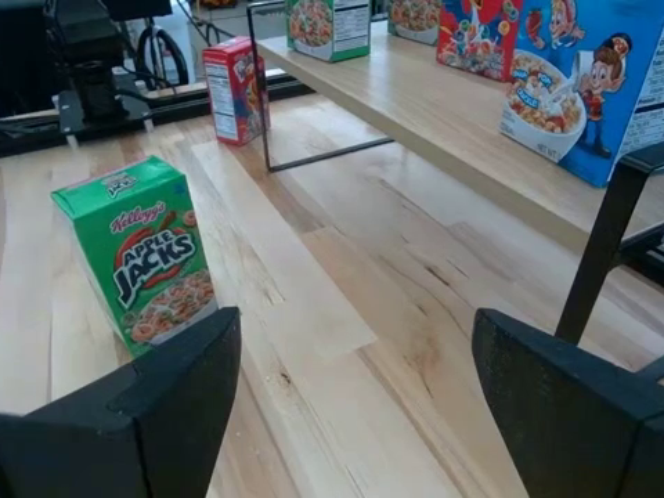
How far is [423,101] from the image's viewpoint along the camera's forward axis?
29.5 cm

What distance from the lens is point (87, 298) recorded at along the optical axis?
37.0cm

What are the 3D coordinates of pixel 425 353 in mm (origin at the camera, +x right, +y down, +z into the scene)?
(65, 73, 316)

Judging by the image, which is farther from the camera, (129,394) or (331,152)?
(331,152)

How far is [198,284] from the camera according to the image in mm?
326

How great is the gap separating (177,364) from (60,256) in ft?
1.372

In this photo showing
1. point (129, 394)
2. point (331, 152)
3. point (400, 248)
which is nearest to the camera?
point (129, 394)

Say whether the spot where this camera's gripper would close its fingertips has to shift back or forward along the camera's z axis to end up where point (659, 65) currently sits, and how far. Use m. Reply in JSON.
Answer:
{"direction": "forward", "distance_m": 0.059}

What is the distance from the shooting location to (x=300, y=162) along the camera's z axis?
1.832 feet

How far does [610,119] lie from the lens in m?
0.185

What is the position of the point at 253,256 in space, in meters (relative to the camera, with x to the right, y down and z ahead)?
(-0.072, 0.007, 0.410)

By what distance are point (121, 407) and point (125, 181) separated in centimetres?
24.3

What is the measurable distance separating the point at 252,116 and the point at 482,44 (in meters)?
0.354

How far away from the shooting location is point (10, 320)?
0.351 meters

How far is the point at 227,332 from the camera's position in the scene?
0.091 metres

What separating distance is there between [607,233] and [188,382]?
0.527 feet

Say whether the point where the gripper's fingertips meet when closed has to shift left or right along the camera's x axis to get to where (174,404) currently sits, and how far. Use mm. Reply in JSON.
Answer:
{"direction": "left", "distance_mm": 31}

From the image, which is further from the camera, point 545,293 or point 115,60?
point 115,60

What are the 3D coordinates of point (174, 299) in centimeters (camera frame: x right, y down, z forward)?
(-11.3, 3.6, 31.6)

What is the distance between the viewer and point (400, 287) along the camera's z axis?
0.372 m

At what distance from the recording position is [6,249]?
1.406ft

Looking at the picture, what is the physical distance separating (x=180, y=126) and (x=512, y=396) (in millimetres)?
677

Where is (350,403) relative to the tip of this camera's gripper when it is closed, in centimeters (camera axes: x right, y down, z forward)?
(0.4, 7.9, 17.6)

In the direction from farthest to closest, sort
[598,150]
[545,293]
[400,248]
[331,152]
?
[331,152] → [400,248] → [545,293] → [598,150]

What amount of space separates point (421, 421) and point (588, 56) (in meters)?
0.211

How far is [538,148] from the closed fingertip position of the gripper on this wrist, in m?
0.165

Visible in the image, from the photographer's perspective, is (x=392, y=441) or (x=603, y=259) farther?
(x=392, y=441)
